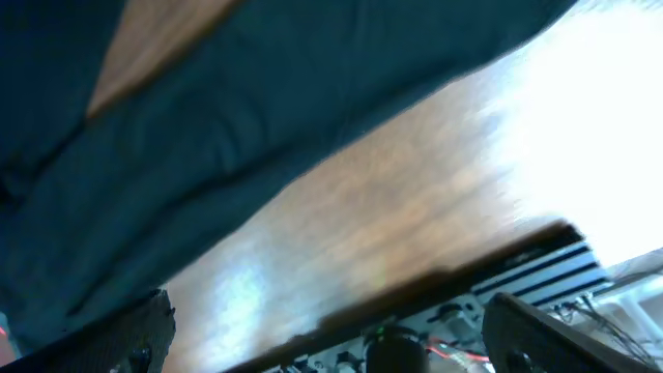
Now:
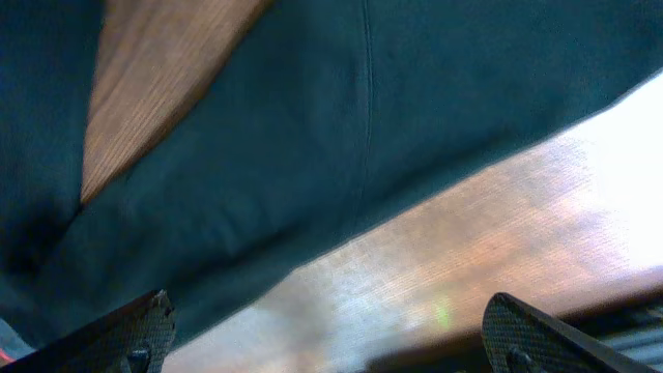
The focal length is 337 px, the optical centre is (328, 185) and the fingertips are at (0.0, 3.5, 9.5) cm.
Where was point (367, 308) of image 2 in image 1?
[320, 269]
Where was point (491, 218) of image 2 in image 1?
[412, 189]
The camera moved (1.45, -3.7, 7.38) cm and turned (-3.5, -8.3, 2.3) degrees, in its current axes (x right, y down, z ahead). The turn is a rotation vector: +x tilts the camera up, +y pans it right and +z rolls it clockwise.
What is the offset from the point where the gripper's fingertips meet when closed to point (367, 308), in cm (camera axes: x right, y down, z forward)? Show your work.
In image 1: (320, 269)
Lens distortion: small
Without the rotation = (320, 269) rotated by (3.5, 8.3, -2.3) degrees = (372, 247)
Disparity in y = 247 - 308 = -61 px
Pixels from centre = 247 - 185 = 62 px
Depth = (focal length × move down - pixels from centre × move ahead) / disparity = (337 × (-3.7) - 62 × 7.38) / (-61) = (-1246.9 - 457.56) / (-61) = -1704.46 / (-61) = 27.9 cm
Right of the camera = (x - centre x) × depth / focal length = (367 - 328) × 27.9 / 337 = 3.2 cm
Down from the camera = (y - centre y) × depth / focal length = (308 - 185) × 27.9 / 337 = 10.2 cm
From the fingertips = (right, down, depth) - fingertips = (3.2, 10.2, 27.9) - (0.0, 3.5, 9.5) = (3.2, 6.7, 18.4) cm
Between the fingers? no
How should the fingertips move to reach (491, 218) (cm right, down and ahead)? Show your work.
In image 1: (412, 189)
Lens distortion: small
Without the rotation = (412, 189) rotated by (3.5, 8.3, -2.3) degrees = (466, 163)
Disparity in y = 163 - 218 = -55 px
Pixels from centre = 163 - 185 = -22 px
Depth = (focal length × move down - pixels from centre × move ahead) / disparity = (337 × (-3.7) - (-22) × 7.38) / (-55) = (-1246.9 - (-162.36)) / (-55) = -1084.54 / (-55) = 19.7 cm
Right of the camera = (x - centre x) × depth / focal length = (491 - 328) × 19.7 / 337 = 9.5 cm
Down from the camera = (y - centre y) × depth / focal length = (218 - 185) × 19.7 / 337 = 1.9 cm
From the fingertips = (right, down, depth) - fingertips = (9.5, 1.9, 19.7) - (0.0, 3.5, 9.5) = (9.5, -1.6, 10.2) cm
Between the fingers? no
